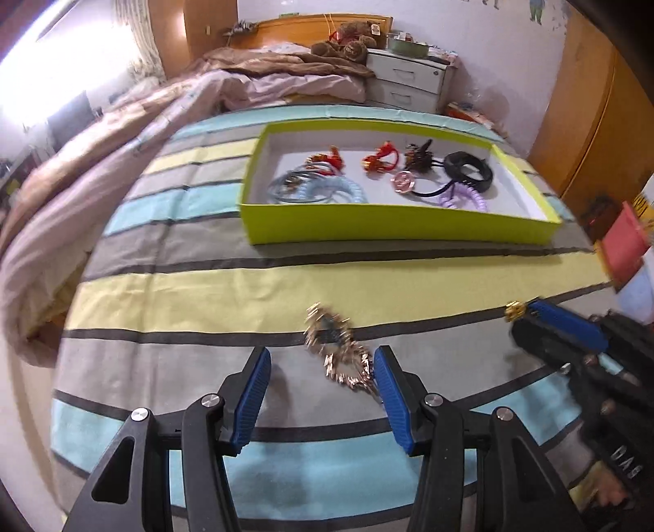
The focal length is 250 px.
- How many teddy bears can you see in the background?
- Just one
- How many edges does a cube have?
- Twelve edges
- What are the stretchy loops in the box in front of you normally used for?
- They are normally used for tying back hair.
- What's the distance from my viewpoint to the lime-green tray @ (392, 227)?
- Approximately 159 mm.
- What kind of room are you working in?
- It looks like a bedroom, with an unmade bed in the background.
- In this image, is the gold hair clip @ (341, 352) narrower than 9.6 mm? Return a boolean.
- False
